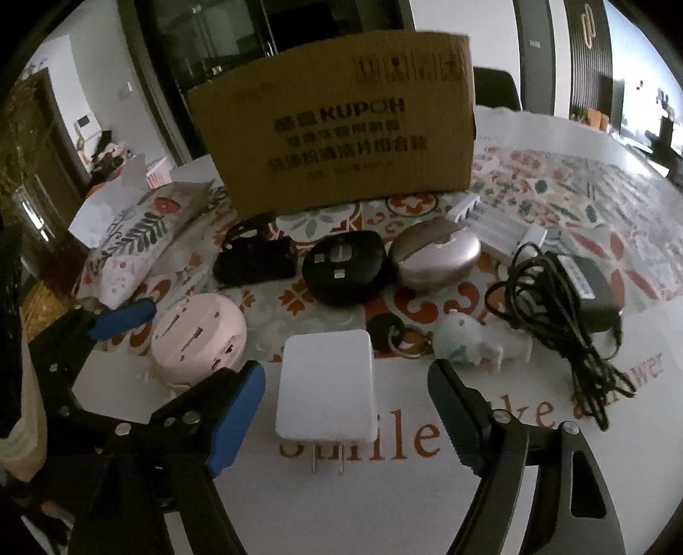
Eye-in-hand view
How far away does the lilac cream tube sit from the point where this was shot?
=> Not found.
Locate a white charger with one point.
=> (327, 391)
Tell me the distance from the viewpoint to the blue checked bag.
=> No blue checked bag visible.
